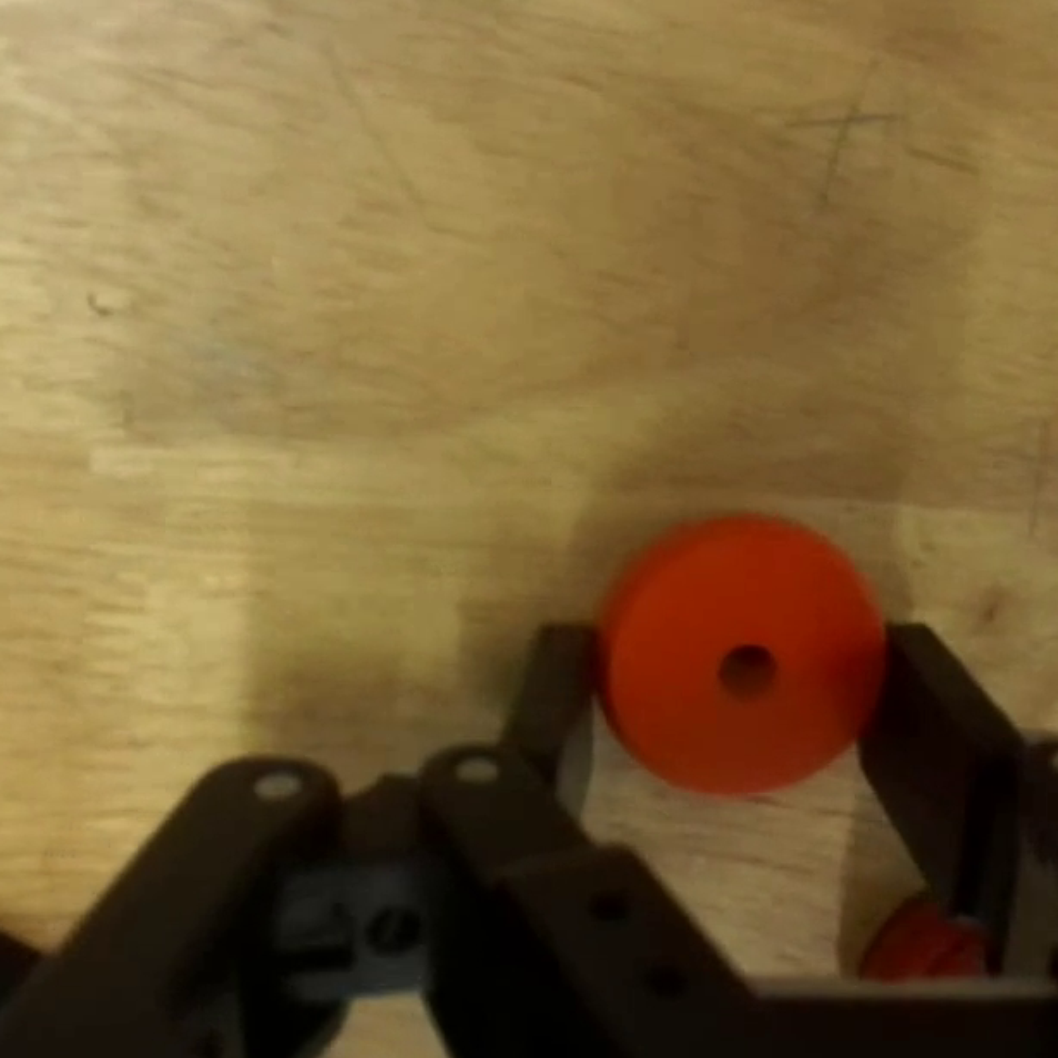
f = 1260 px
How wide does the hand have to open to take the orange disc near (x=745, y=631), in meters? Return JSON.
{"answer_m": 0.035}
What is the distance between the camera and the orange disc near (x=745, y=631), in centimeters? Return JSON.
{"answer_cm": 15.4}
